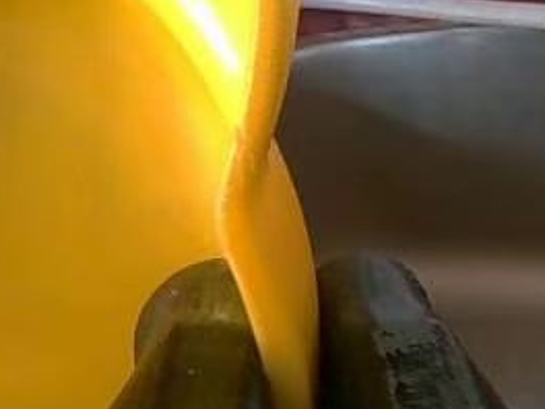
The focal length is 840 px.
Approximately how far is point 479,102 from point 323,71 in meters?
0.07

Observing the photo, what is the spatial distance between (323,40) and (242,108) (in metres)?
0.31

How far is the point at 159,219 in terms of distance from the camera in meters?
0.11

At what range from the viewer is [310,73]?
0.38 m

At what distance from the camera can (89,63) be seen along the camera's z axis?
0.10 meters

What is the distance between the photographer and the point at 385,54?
35.9 cm

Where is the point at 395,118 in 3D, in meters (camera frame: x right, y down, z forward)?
(0.053, -0.038, 0.374)

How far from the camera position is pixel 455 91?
1.165ft

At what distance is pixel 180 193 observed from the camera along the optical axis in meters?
0.11

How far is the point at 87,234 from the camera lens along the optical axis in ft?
0.39

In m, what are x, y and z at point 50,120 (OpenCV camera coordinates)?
(-0.031, -0.012, 0.112)

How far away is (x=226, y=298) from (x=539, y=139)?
0.30 metres

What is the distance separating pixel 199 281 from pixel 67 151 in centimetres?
4.3

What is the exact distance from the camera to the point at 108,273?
0.12 m

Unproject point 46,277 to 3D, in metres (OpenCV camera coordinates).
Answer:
(-0.035, 0.011, 0.124)

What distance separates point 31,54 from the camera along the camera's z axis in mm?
107

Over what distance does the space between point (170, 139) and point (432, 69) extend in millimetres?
265
